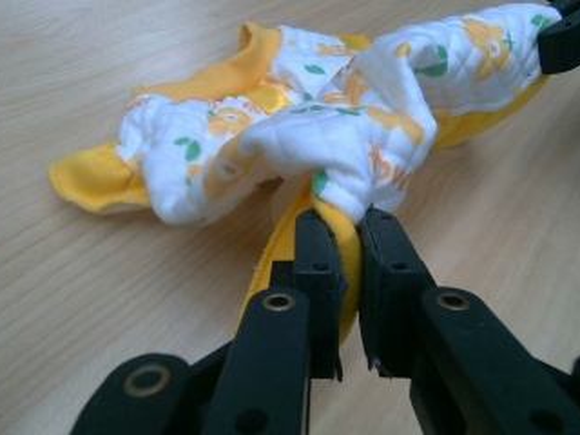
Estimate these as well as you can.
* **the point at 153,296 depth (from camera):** 7 in
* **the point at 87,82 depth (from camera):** 10 in
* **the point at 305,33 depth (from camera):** 11 in
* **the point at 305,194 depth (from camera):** 5 in
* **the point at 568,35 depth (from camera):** 7 in
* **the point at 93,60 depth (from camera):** 11 in
